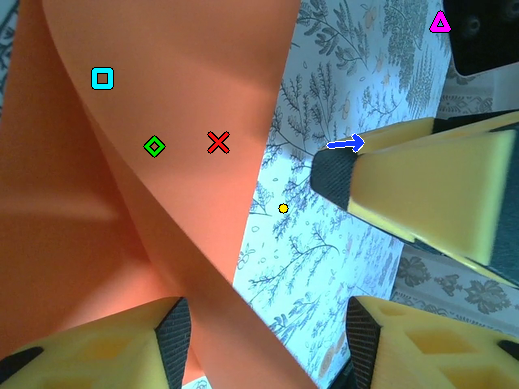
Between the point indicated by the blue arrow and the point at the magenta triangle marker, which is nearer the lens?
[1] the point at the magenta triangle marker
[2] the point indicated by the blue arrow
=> 2
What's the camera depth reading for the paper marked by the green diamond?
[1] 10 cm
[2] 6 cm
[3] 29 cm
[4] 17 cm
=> 1
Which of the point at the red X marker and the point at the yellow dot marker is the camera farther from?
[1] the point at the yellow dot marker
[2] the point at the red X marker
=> 1
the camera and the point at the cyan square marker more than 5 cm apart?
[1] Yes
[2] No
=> 1
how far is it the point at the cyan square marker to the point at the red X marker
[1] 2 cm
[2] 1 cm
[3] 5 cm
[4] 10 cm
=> 3
